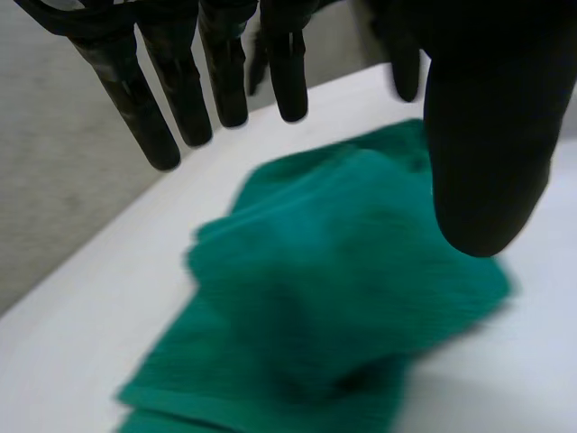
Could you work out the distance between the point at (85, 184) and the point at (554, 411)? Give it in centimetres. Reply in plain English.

About 72.1 centimetres apart.

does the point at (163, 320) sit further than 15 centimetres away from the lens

yes

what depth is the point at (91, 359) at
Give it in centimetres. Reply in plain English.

About 31.5 centimetres.

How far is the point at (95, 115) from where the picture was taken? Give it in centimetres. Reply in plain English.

Somewhere near 67.3 centimetres.

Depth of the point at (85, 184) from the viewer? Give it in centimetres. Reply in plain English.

Roughly 65.4 centimetres from the viewpoint.

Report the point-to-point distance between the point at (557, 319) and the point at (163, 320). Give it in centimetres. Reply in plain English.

About 27.9 centimetres, straight-line.

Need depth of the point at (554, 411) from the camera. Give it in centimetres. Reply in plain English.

13.7 centimetres from the camera.

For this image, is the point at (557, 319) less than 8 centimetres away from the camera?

no

